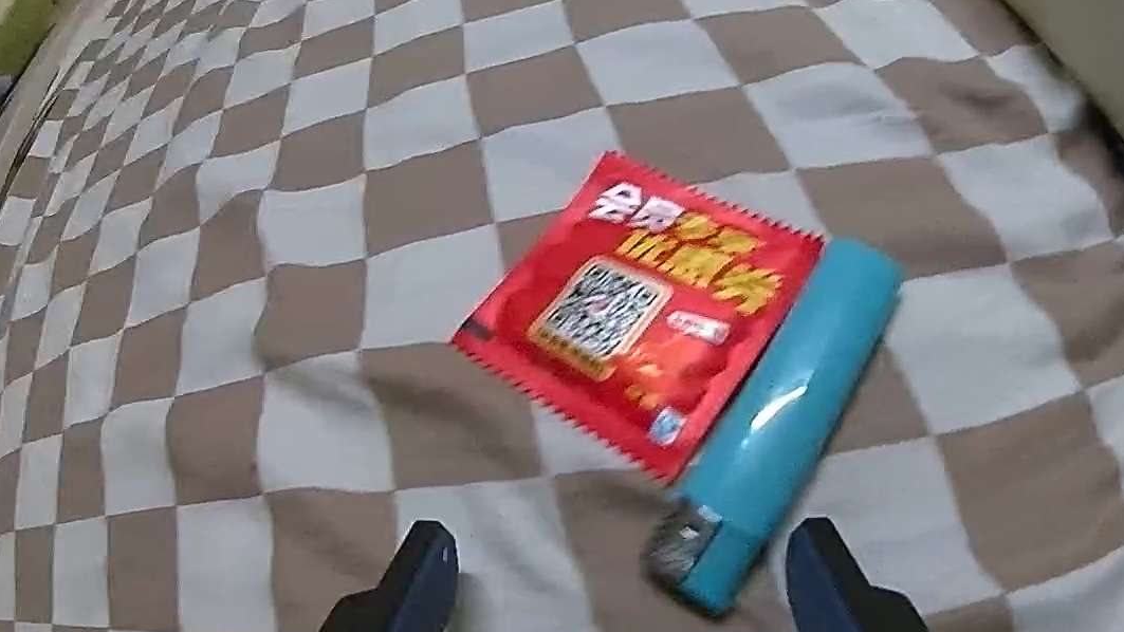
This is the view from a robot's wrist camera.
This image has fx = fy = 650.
A person stands in front of the camera, facing it. Which of their hands, right or left, is farther from the light blue lighter?
A. right
B. left
Answer: A. right
Which side of the photo, bottom or top, should a crop start from so that the red packet at (637, 313) disappears before the light blue lighter?
A. bottom
B. top
Answer: B. top
